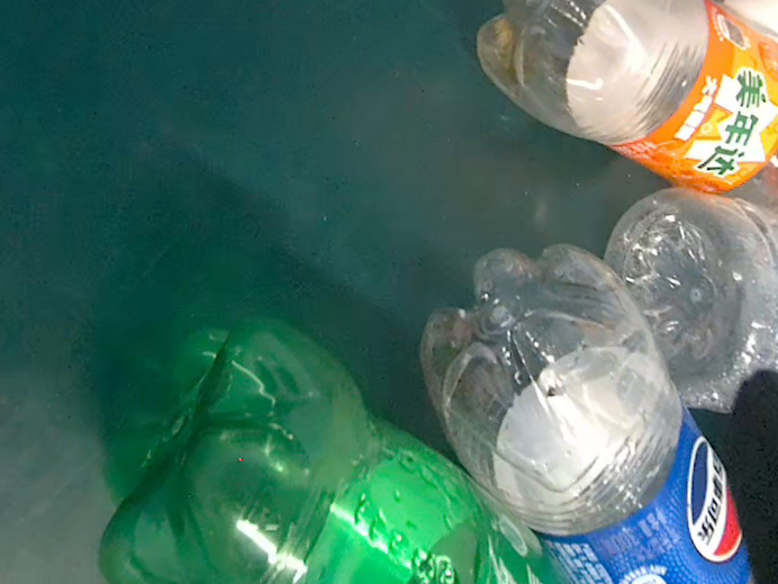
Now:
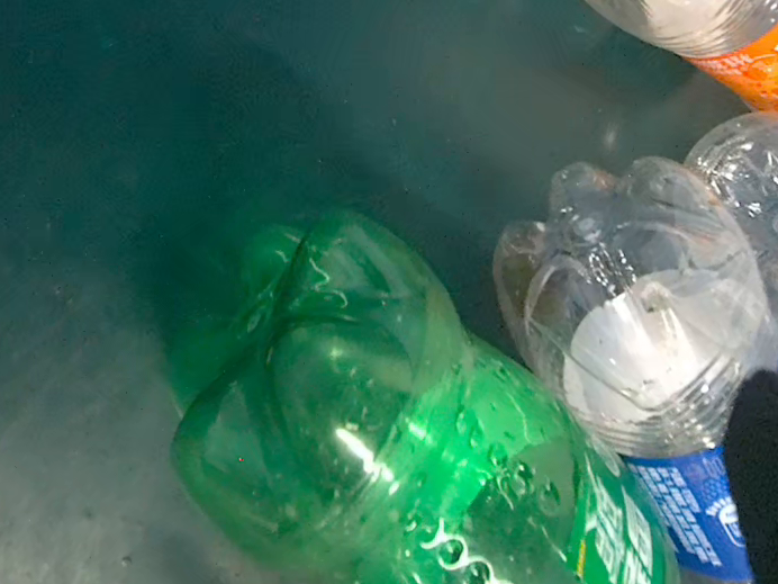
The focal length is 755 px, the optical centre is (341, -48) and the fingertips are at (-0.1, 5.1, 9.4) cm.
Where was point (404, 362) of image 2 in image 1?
[304, 463]
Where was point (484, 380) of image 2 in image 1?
[389, 471]
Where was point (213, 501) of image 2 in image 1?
out of view
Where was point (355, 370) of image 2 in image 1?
[258, 472]
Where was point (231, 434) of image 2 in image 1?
[153, 533]
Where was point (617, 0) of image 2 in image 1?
[527, 96]
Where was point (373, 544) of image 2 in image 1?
out of view
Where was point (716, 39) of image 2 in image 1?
[622, 129]
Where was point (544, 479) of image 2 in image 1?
[446, 565]
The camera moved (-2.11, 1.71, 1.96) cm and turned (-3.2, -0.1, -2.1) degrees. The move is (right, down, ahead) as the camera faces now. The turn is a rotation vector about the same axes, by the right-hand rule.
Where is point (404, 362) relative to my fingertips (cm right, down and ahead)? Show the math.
In image 1: (304, 463)
Lens distortion: small
Corrected for the turn = (304, 463) rotated by (3.2, 0.1, 2.1) degrees = (289, 402)
Disparity in x = 289 − 404 = -115 px
Pixels from centre = 289 − 341 = -52 px
Depth = (focal length × move right − pixels from centre × move ahead) / disparity = (755 × (-2.11) − (-52) × 1.96) / (-115) = (-1593.05 − (-101.92)) / (-115) = -1491.13 / (-115) = 13.0 cm
Right of the camera ≈ 1.1 cm
Down from the camera ≈ 6.6 cm
From the fingertips = (right, down, depth) − fingertips = (1.1, 6.6, 13.0) − (-0.1, 5.1, 9.4) = (1.2, 1.5, 3.6) cm
If I closed now, would that point be between the fingertips? no
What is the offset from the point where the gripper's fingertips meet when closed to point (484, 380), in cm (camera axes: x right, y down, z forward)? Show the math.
In image 1: (389, 471)
Lens distortion: small
Corrected for the turn = (389, 471) rotated by (3.2, 0.1, 2.1) degrees = (371, 413)
Disparity in x = 371 − 484 = -113 px
Pixels from centre = 371 − 341 = 30 px
Depth = (focal length × move right − pixels from centre × move ahead) / disparity = (755 × (-2.11) − 30 × 1.96) / (-113) = (-1593.05 − 58.8) / (-113) = -1651.85 / (-113) = 14.6 cm
Right of the camera ≈ 2.8 cm
Down from the camera ≈ 7.7 cm
From the fingertips = (right, down, depth) − fingertips = (2.8, 7.7, 14.6) − (-0.1, 5.1, 9.4) = (2.9, 2.6, 5.2) cm
If I closed now, would that point be between the fingertips? no
